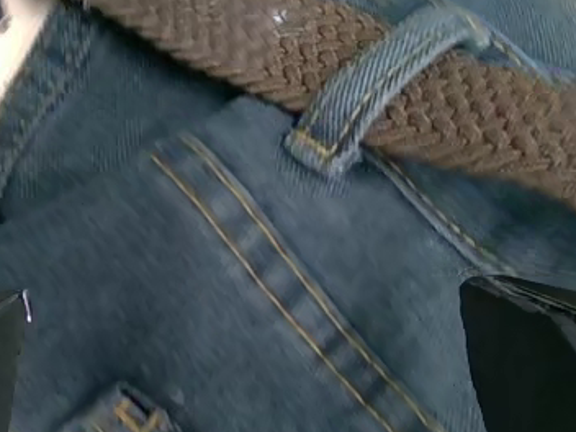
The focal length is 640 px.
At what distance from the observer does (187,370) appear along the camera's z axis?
135mm

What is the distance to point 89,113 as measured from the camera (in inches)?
6.13

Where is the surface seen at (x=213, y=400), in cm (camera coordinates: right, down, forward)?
(-1.6, 3.9, 13.4)

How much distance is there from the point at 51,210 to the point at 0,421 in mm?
63

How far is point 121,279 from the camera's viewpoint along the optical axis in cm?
13.8

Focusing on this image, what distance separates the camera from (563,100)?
152 millimetres

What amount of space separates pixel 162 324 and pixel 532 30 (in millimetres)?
122

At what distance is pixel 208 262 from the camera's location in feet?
0.45

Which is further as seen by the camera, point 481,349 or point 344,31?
point 344,31

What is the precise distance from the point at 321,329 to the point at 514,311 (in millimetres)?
59

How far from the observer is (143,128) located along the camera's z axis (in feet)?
0.51

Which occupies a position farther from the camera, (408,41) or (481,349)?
(408,41)

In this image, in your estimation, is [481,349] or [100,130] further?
[100,130]

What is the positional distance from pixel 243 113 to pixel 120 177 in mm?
31

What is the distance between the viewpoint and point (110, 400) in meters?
0.13

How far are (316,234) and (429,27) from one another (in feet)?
0.18

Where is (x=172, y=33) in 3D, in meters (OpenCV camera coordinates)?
(-0.027, -0.043, 0.150)

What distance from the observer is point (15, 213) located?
0.15m

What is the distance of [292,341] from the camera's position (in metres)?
0.14

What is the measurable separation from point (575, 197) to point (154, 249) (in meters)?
0.09

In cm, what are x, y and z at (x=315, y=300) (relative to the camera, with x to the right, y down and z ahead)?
(0.6, 1.9, 14.1)
